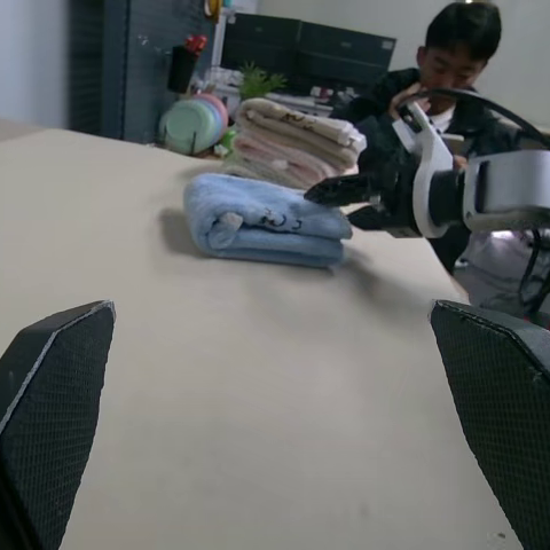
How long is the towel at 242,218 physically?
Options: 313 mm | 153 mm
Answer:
153 mm
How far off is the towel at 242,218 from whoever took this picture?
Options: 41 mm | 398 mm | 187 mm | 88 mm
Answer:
398 mm
